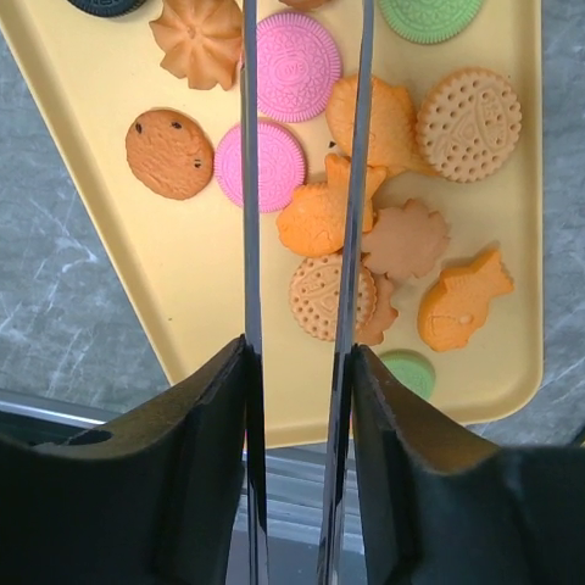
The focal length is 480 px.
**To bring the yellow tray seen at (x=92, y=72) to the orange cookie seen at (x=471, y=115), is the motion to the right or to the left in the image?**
right

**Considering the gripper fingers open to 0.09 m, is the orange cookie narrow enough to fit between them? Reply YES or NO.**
YES

